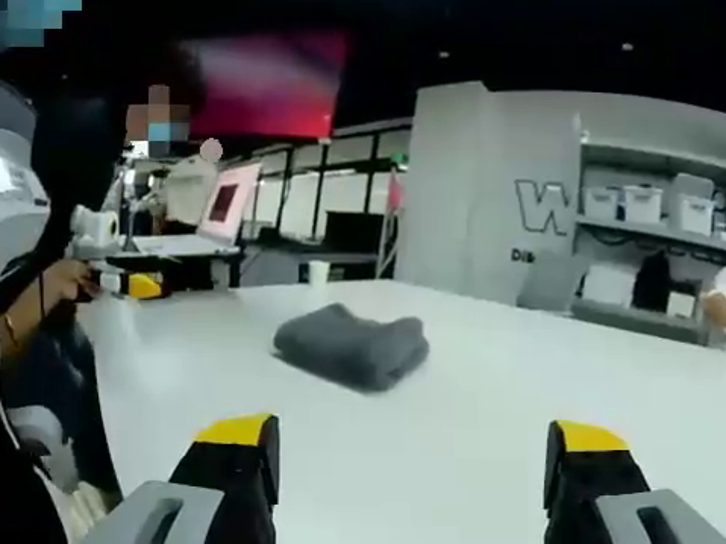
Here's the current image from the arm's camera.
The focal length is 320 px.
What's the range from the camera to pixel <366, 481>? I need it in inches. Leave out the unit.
9.1

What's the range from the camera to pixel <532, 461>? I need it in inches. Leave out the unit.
9.8

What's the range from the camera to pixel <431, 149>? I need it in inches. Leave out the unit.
115.5

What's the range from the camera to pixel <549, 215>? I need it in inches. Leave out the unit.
95.2

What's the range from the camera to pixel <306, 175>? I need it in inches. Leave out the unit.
196.4

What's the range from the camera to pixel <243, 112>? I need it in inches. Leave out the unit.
30.5

